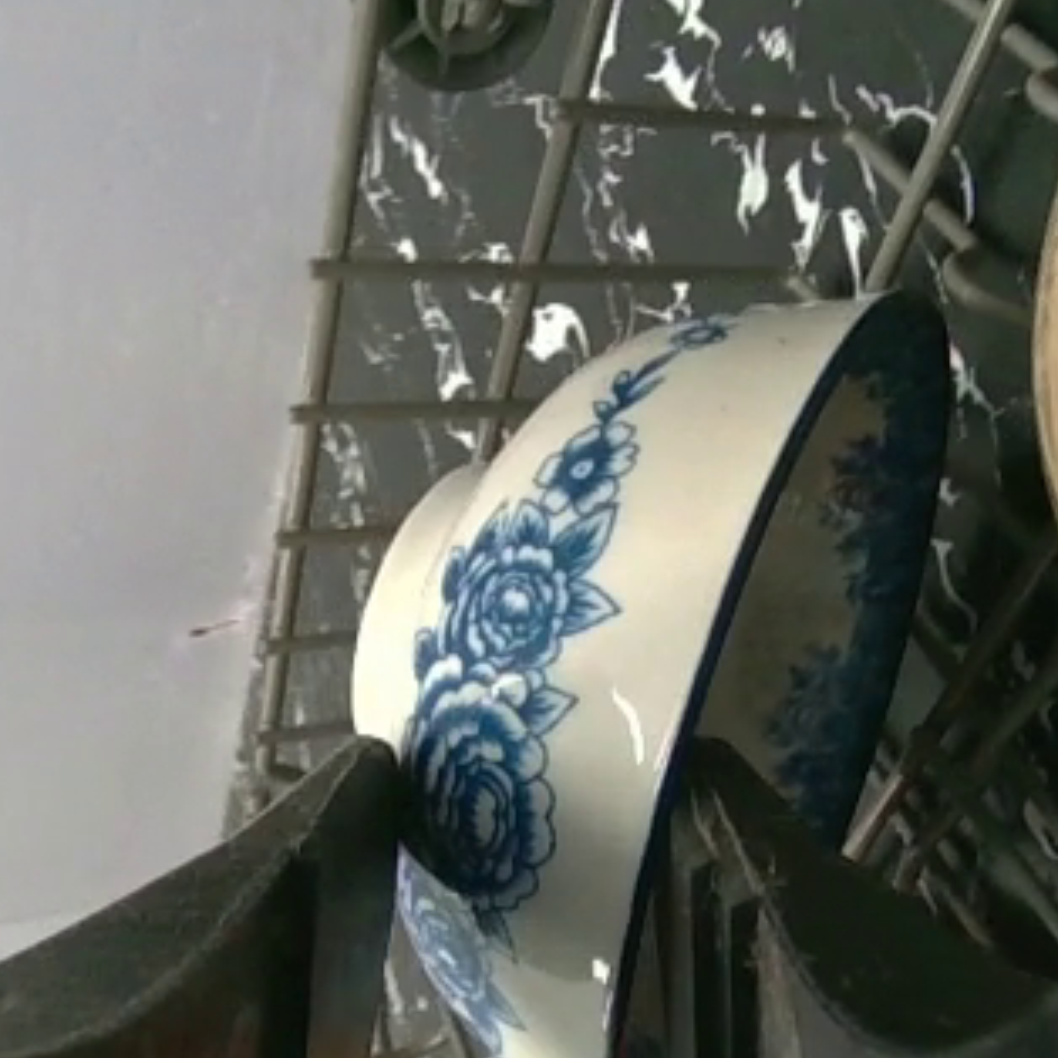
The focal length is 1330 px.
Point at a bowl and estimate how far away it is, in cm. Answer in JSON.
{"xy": [685, 550], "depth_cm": 12.4}
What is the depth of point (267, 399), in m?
0.60
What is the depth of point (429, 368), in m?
0.44
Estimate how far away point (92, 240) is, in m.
0.51
